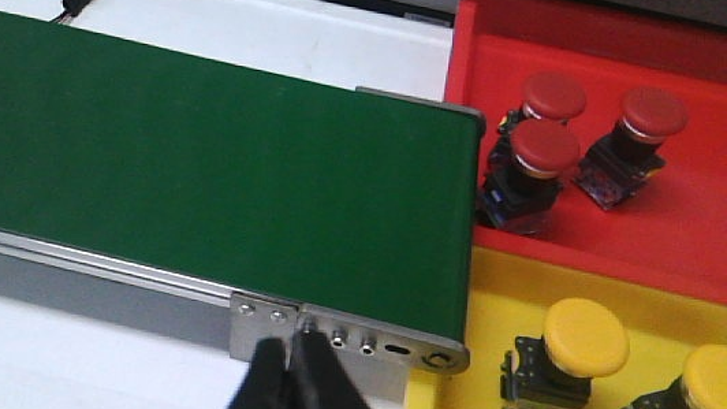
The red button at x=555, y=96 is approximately 1.4 in in width.
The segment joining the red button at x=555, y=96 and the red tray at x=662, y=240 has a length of 4.9 in.
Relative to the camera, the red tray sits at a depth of 17.1 in.
